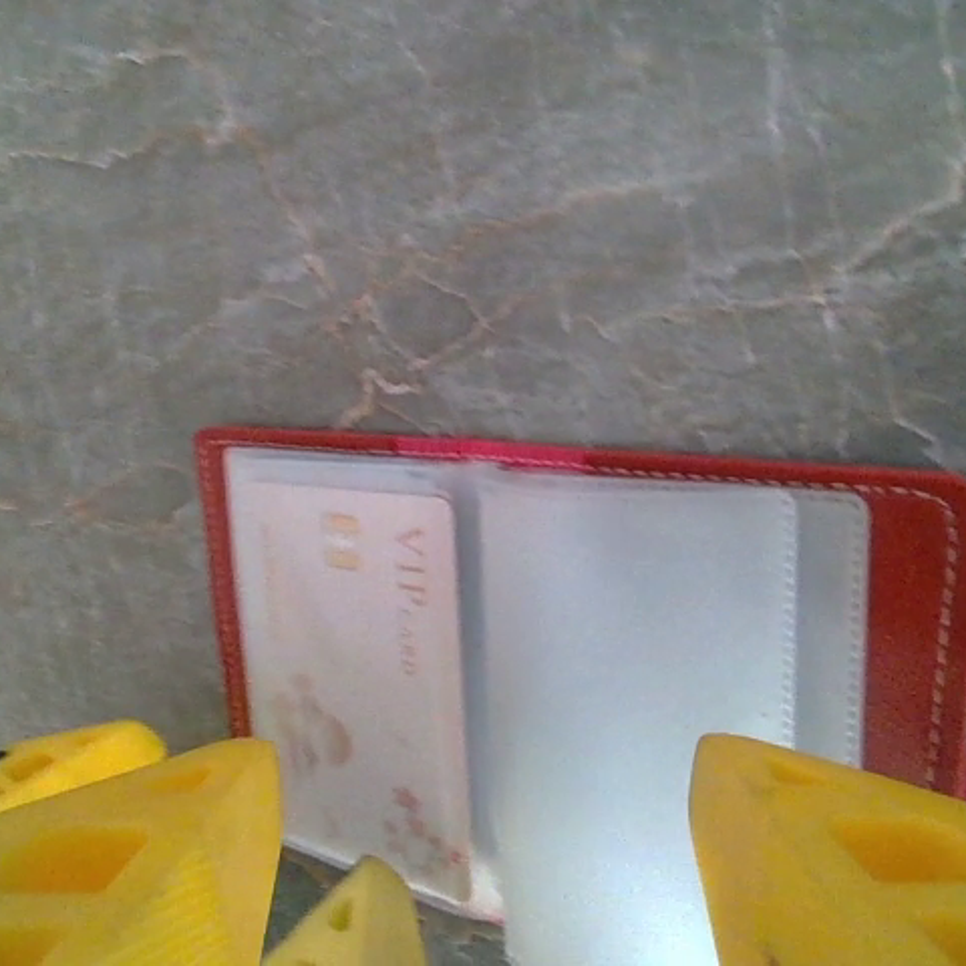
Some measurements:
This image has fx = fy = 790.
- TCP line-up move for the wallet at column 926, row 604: 6 centimetres right and 1 centimetre up
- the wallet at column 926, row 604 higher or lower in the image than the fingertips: higher
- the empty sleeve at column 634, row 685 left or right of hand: right
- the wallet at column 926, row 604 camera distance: 11 centimetres
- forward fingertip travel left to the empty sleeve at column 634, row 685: 4 centimetres
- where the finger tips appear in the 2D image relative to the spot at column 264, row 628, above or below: below
